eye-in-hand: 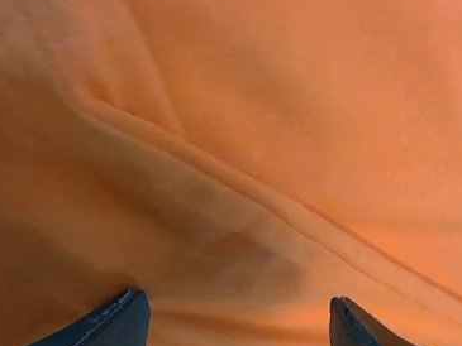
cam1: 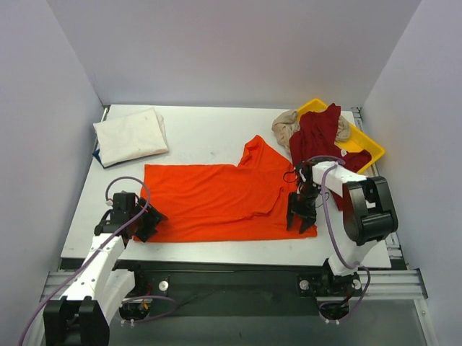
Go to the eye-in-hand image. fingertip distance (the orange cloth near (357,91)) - 2.9 inches
